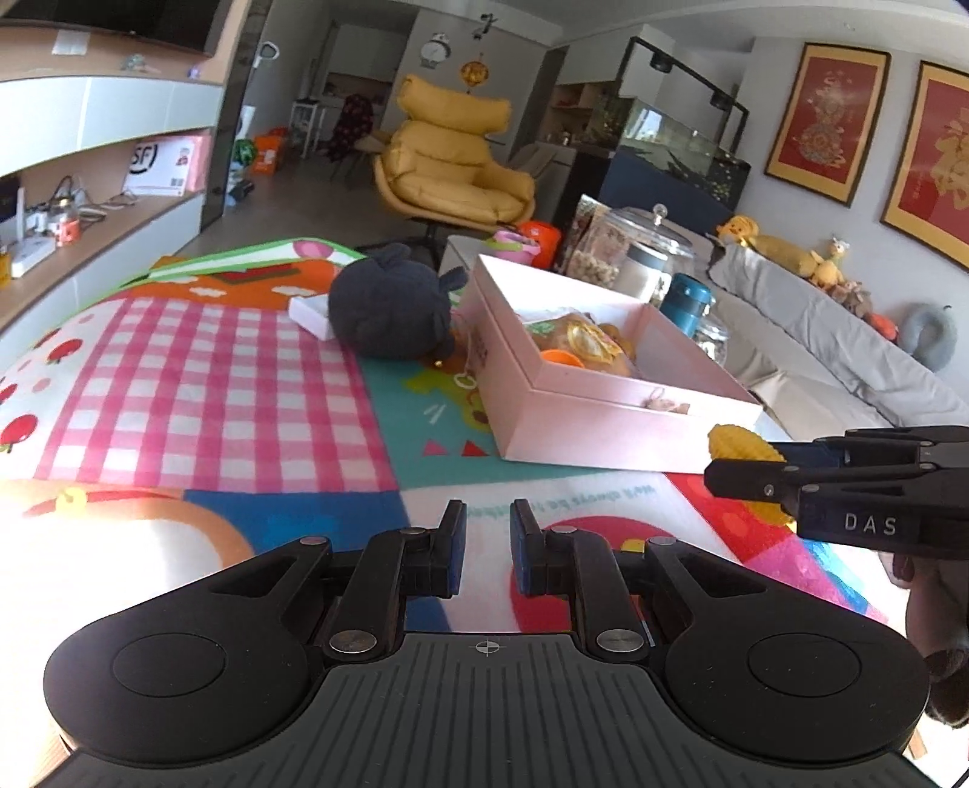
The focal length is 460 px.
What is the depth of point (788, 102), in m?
1.872
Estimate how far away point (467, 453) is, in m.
0.266
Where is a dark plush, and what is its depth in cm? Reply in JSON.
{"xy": [388, 302], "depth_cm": 28.4}
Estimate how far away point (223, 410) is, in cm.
22.2
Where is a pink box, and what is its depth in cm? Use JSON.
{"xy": [556, 414], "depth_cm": 25.8}
